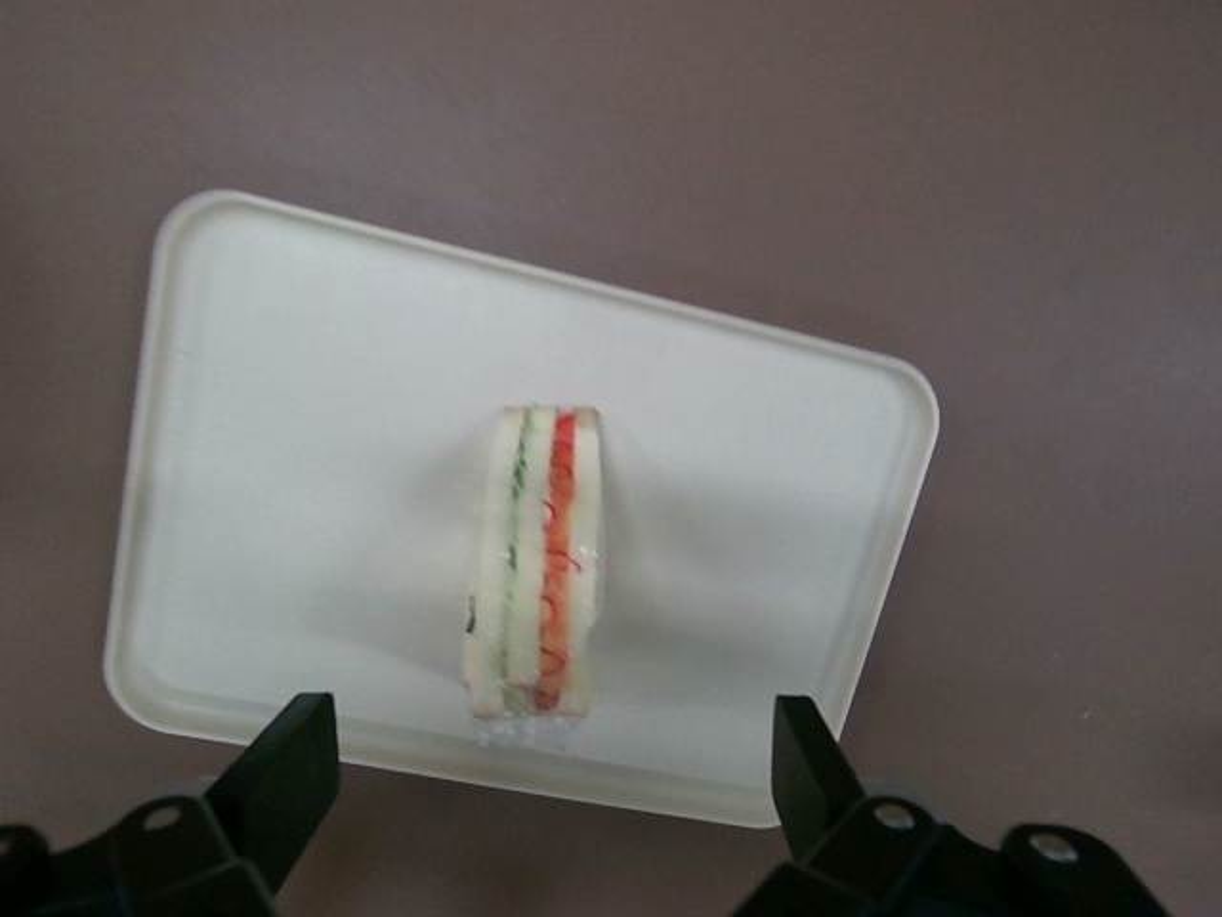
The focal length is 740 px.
If a gripper carried one of them right in front of its camera, which would leave less of the scene visible, the tray @ (287, 421) or the sandwich?
The tray
From one position equally far from both, which of the tray @ (287, 421) or the sandwich would still fit entirely in the frame at a tighter zoom?
The sandwich
A person stands in front of the camera, facing it. Which of their hands, left or right, is nearer to the tray @ (287, 421)?
Right
